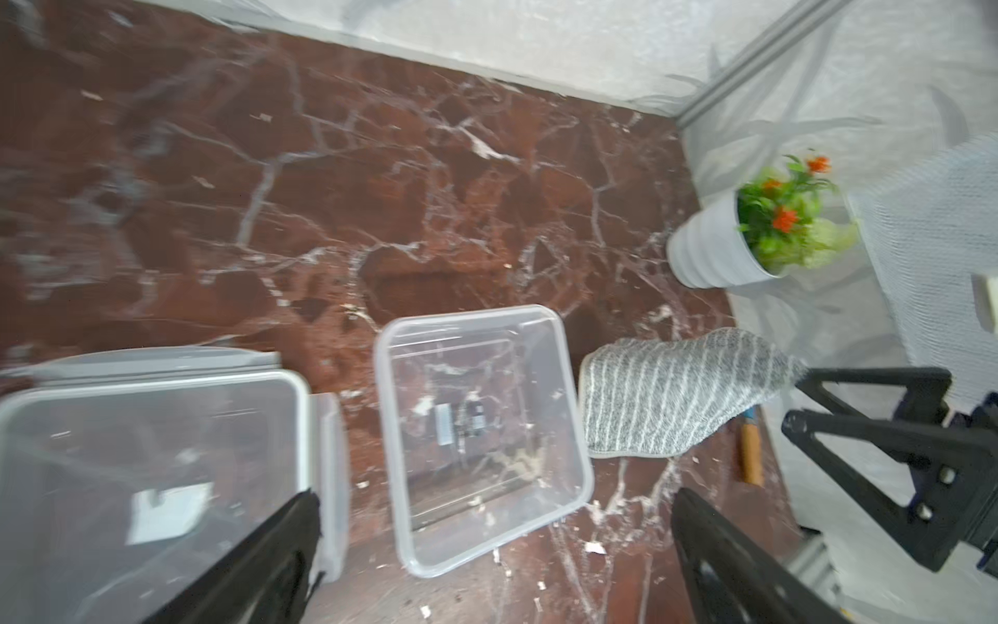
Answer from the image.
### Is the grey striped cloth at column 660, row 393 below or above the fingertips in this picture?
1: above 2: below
1

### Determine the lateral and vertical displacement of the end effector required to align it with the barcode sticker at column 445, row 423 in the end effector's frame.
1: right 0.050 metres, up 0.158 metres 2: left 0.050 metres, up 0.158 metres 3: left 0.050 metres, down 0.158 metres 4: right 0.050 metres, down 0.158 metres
3

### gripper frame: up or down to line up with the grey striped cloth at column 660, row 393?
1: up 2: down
2

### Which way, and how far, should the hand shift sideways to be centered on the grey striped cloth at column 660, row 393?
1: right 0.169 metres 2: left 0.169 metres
1

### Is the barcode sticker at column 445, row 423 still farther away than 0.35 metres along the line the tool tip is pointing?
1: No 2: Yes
1

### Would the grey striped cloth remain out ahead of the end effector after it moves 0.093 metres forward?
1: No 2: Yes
2

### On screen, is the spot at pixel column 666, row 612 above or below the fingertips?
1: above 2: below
2

